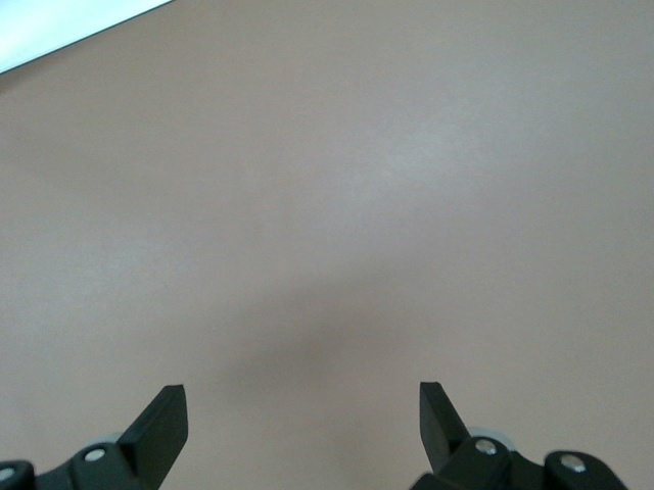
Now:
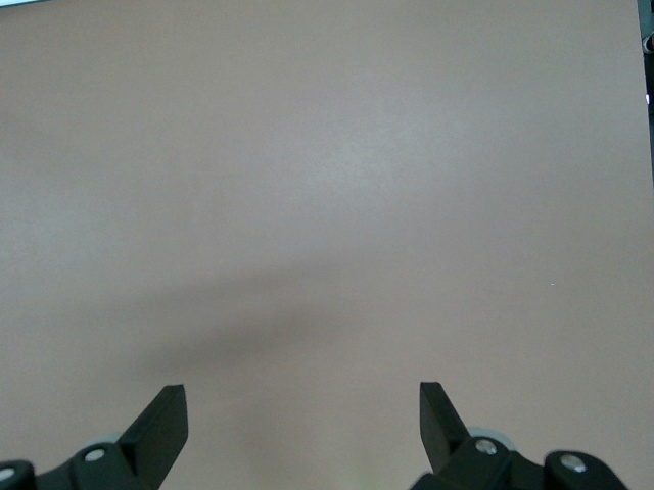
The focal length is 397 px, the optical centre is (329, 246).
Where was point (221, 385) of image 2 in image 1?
[313, 411]
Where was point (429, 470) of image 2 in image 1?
on the gripper
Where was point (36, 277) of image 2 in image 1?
[117, 311]
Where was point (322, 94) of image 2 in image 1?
[389, 76]
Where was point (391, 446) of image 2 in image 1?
hidden
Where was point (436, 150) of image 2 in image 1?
[533, 118]
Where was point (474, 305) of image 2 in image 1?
[603, 297]
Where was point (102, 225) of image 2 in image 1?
[174, 251]
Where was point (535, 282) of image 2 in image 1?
out of view
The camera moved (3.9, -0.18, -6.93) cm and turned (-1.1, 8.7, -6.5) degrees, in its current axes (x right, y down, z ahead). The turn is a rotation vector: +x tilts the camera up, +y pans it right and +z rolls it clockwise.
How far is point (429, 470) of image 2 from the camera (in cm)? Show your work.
Same point in image 1: it moves with the camera, so can't triangulate
Estimated depth: about 68.9 cm
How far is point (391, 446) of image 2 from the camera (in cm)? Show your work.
Same point in image 1: hidden, so can't triangulate
Estimated depth: about 68.5 cm
